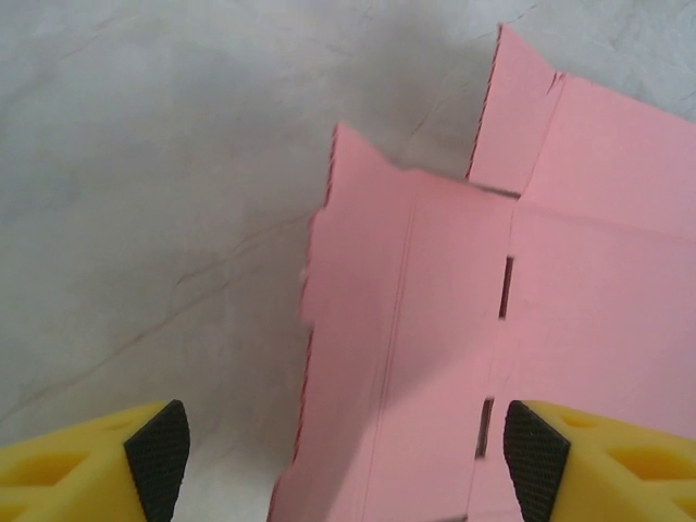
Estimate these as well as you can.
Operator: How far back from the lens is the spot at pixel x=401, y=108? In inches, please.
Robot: Maybe 5.2 inches.
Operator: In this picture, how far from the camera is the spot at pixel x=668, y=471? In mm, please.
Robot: About 67 millimetres.
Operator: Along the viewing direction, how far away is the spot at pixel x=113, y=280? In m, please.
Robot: It's about 0.100 metres away.
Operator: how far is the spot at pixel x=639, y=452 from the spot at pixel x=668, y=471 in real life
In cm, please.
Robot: Straight line: 0.4 centimetres.
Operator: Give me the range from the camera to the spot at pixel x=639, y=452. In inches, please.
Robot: Somewhere near 2.7 inches.
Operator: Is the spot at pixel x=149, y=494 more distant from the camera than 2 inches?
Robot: yep
